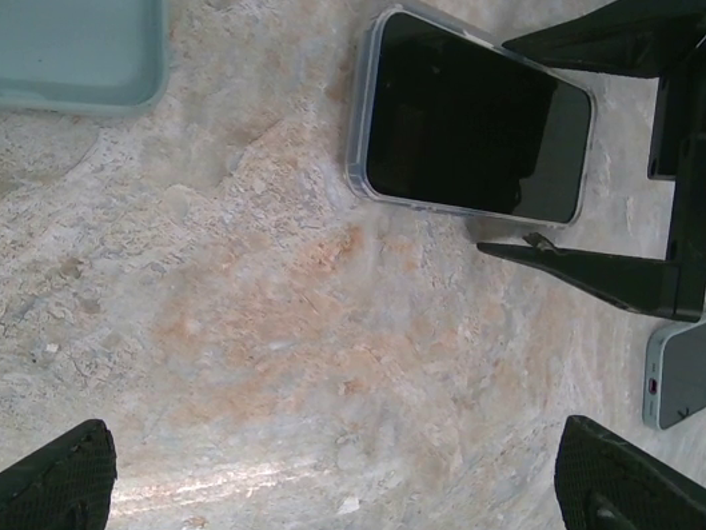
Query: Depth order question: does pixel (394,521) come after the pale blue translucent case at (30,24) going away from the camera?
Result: Yes
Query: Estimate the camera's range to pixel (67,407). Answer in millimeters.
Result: 160 mm
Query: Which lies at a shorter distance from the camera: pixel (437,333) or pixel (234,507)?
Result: Pixel (234,507)
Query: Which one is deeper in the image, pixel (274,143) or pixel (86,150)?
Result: Pixel (274,143)
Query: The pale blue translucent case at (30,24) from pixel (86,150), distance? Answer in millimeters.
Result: 37 mm
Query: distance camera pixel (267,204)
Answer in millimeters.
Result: 191 mm
